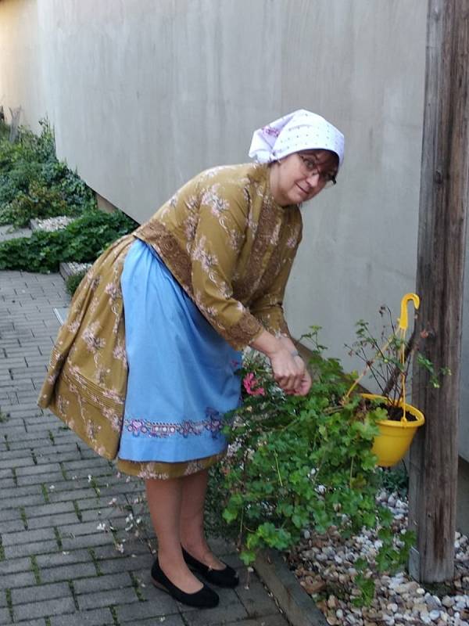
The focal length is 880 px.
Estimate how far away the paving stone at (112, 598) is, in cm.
341.4
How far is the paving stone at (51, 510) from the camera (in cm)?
415.6
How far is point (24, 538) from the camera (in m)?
3.889
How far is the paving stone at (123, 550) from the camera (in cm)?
377.5
